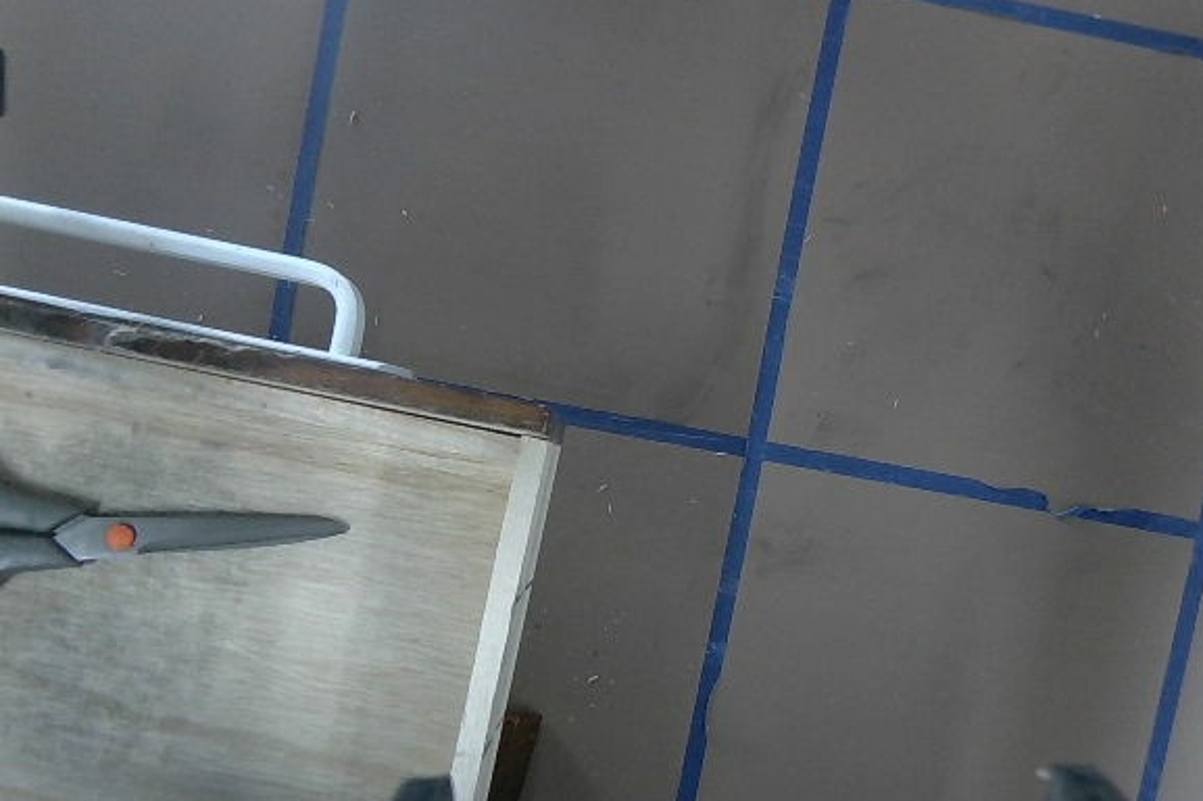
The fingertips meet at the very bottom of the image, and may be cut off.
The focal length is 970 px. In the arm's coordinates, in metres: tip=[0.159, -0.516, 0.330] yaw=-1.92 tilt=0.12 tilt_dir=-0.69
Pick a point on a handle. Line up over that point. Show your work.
Handle: pixel (44, 217)
Going straight down, the gripper lands at: (676, 564)
Error right in the image ≈ -0.220 m
Error up in the image ≈ 0.143 m
Image right, in the arm's axes = (cos(yaw), sin(yaw)) = (cos(-1.92), sin(-1.92)) = (-0.342, -0.940)
Image up, in the arm's axes = (-sin(yaw), cos(yaw)) = (0.940, -0.342)
Move = error right · image right + error up · image up = -0.220 · (-0.342, -0.940) + 0.143 · (0.940, -0.342) = (0.210, 0.158) m
Goal = tip + move = (0.159, -0.516) + (0.210, 0.158) = (0.369, -0.358) m
Length of the move = √(0.210² + 0.158²) = 0.263 m
Lined up before the move (within 0.02 m)? 0.263 ≥ 0.02, so no
